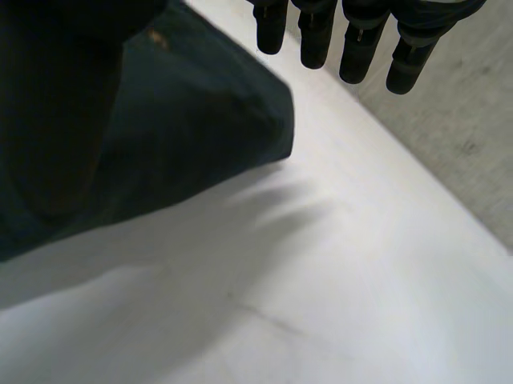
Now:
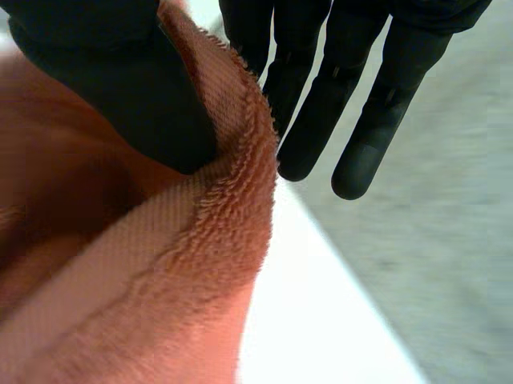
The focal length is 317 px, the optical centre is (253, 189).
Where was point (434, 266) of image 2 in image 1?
out of view
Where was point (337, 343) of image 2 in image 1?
[416, 233]
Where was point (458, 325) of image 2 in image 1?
out of view
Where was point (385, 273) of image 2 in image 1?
[470, 158]
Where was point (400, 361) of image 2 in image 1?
[498, 253]
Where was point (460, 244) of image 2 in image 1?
out of view
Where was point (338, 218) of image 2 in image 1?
[403, 105]
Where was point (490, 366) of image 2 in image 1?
out of view
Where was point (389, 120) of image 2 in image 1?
moved
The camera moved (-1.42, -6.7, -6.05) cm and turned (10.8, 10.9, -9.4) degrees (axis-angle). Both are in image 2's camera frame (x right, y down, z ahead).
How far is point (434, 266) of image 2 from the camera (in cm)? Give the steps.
In image 1: out of view, so can't triangulate
Depth by eye ≈ 59.7 cm
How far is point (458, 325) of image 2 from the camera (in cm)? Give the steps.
In image 1: out of view, so can't triangulate
Depth by eye ≈ 57.0 cm
